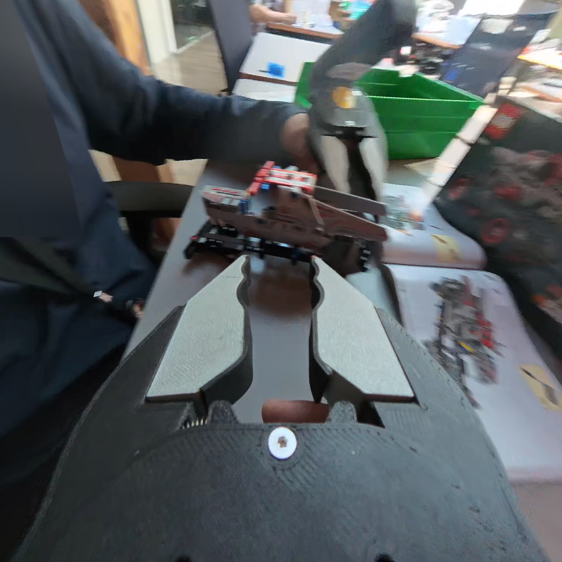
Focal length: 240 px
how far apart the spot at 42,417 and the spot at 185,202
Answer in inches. 13.6 in
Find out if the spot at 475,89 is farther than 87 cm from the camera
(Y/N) Y
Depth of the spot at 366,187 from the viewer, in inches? 10.9 in
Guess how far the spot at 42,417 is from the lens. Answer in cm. 19.4 cm
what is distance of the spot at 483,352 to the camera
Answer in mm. 216 mm
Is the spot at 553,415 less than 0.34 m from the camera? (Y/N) Y
